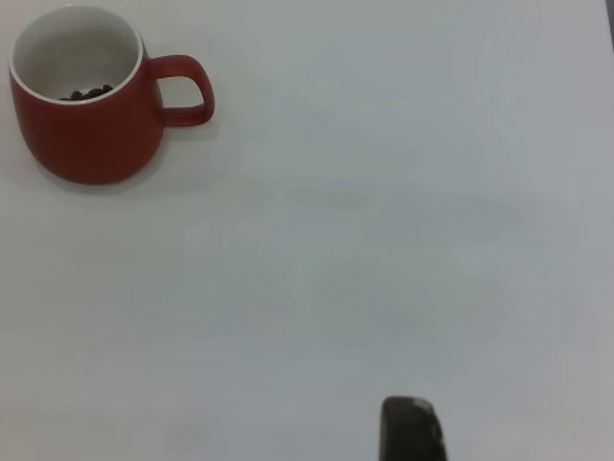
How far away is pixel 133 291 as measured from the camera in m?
0.49

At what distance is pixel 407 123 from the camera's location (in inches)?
22.40

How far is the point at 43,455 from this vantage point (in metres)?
0.44

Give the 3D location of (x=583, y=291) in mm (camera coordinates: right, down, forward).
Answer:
(176, 39, 516)

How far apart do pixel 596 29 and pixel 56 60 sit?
1.317 feet

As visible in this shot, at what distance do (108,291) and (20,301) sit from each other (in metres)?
0.05

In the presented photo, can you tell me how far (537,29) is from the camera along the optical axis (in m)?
0.62

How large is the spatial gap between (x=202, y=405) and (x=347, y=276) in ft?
0.40

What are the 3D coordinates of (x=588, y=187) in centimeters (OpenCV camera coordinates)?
(19.2, -2.9, 55.3)

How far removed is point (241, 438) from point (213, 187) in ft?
0.56

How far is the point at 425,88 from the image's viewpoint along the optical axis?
585 millimetres

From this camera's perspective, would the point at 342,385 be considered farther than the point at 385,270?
No

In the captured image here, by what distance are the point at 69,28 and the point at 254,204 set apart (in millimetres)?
162

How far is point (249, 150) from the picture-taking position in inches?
21.62

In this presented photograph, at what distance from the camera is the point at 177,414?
0.46 meters

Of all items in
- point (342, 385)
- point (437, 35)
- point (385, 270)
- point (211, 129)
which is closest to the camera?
point (342, 385)

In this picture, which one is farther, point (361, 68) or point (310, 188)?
point (361, 68)

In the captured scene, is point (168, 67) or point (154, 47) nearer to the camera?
point (168, 67)

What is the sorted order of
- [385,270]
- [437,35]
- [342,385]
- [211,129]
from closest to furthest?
[342,385] < [385,270] < [211,129] < [437,35]

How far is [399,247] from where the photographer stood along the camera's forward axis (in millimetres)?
522

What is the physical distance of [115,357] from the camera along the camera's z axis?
1.553ft

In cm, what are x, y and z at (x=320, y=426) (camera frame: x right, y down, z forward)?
(0.8, 11.4, 46.3)

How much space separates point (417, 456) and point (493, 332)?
0.41 metres
